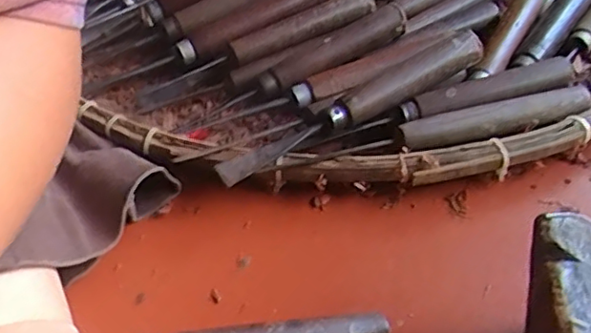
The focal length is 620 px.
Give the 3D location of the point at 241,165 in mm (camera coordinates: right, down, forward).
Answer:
(-28, 0, 320)

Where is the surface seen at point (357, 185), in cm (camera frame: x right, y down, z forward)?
(3.3, 1.0, 33.1)

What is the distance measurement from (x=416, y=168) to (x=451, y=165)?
0.060ft

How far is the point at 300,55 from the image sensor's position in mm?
388

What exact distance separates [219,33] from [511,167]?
0.199m

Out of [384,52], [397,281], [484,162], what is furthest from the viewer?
[384,52]

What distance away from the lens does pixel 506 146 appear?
1.082ft

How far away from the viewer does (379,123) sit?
1.123 ft

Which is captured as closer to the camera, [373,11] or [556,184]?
[556,184]

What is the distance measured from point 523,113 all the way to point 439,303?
0.125 metres

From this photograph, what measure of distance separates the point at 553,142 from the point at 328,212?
0.419 ft

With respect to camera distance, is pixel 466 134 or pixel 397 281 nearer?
pixel 397 281

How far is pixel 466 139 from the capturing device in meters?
0.334

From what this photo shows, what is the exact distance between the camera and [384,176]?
0.327 meters

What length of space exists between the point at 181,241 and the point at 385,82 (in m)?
0.142

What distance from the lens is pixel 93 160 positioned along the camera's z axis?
1.061ft

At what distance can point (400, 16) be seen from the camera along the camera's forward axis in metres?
0.405

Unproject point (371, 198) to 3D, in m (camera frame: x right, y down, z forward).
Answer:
(0.042, 0.018, 0.336)

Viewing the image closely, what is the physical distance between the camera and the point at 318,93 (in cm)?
37.1

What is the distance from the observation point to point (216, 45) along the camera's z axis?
39.7cm

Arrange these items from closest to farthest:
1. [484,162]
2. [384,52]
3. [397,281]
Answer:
1. [397,281]
2. [484,162]
3. [384,52]

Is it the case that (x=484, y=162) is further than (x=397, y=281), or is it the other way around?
(x=484, y=162)

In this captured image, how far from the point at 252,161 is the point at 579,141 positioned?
0.180 m
